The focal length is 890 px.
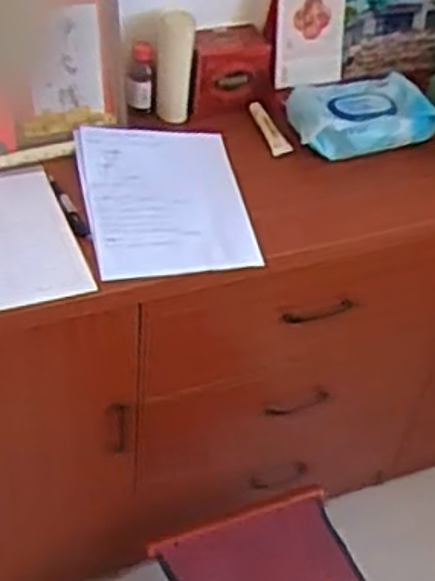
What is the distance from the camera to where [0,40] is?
1.15 metres

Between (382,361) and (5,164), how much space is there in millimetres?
648

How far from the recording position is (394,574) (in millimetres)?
1536

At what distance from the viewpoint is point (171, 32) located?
120.6 cm

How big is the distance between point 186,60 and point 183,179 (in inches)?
6.22

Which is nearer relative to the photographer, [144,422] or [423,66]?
[144,422]

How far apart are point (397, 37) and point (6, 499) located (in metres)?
0.91

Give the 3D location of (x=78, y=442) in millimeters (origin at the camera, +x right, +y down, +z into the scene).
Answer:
(-200, 218, 1258)

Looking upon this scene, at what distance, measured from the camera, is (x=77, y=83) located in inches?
47.35

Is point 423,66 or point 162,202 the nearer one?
point 162,202

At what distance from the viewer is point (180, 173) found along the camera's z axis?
121.5 centimetres

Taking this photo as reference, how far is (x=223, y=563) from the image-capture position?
4.213 ft

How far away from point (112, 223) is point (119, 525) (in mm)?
506

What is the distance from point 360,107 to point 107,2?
37.4 cm

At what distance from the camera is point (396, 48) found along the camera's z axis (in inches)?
55.56

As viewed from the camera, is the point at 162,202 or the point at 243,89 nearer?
the point at 162,202

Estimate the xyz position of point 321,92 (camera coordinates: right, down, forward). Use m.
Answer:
(0.148, -0.277, 1.327)

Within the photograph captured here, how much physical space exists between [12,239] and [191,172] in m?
0.26

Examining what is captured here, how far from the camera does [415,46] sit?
1.42 meters

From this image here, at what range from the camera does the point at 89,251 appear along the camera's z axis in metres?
1.11

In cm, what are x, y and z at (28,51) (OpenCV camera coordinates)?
(-23.6, -29.3, 116.6)
